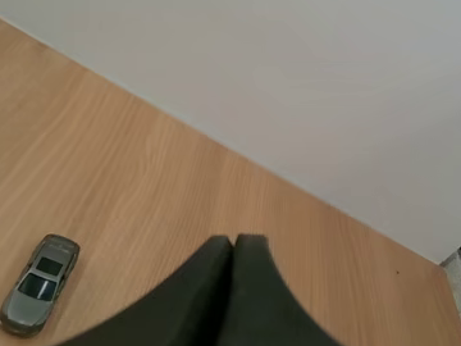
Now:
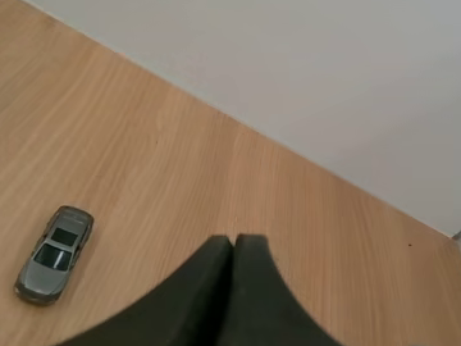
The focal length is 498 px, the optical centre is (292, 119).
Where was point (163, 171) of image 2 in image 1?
[150, 198]
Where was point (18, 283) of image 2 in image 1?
[1, 314]
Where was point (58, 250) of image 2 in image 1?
[42, 280]
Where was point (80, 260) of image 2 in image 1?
[64, 290]
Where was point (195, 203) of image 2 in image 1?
[182, 230]
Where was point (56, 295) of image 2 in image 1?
[40, 326]
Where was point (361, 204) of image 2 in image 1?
[349, 231]
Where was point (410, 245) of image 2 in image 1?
[397, 272]
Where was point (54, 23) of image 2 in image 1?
[44, 49]
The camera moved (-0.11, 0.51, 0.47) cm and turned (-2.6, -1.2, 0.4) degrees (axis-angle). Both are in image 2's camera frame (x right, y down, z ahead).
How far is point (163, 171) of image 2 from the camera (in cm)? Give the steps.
In image 1: (150, 198)
Lens distortion: small
With the camera's turn undone = (150, 198) rotated by (2.6, 1.2, -0.4) degrees = (163, 176)
Parallax in y = 176 − 171 = 5 px, too small to triangulate
Depth by eye ≈ 42.9 cm
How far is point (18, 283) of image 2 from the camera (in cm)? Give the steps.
In image 1: (1, 314)
Lens distortion: small
With the camera's turn undone = (1, 314) rotated by (2.6, 1.2, -0.4) degrees = (21, 288)
Parallax in y = 288 − 283 = 5 px, too small to triangulate
Depth by eye ≈ 28.3 cm
